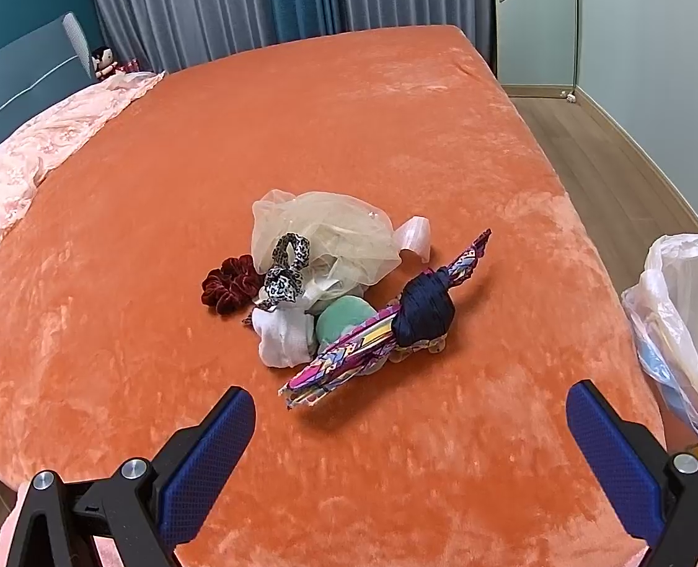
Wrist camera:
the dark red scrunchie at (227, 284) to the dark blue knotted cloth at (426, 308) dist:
244 mm.
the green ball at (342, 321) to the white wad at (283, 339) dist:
55 mm.
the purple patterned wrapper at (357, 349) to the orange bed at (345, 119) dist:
566 mm.
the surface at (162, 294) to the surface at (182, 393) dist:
168 mm.
